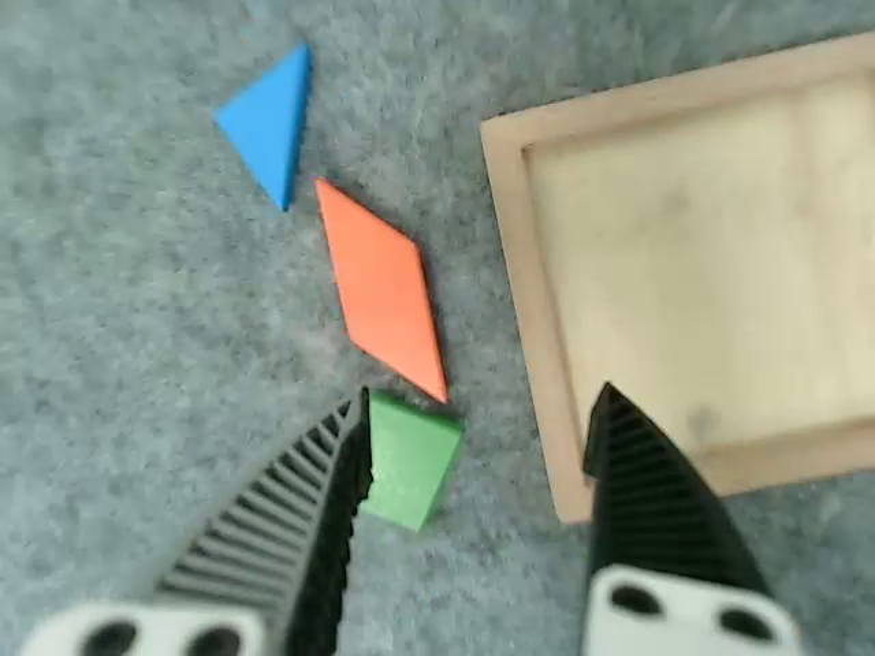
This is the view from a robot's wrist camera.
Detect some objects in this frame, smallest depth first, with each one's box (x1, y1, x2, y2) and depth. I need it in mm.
- blue triangle block: [215, 44, 310, 210]; 180 mm
- orange parallelogram block: [316, 179, 447, 402]; 182 mm
- wooden tray: [481, 34, 875, 522]; 183 mm
- green block: [361, 392, 461, 530]; 187 mm

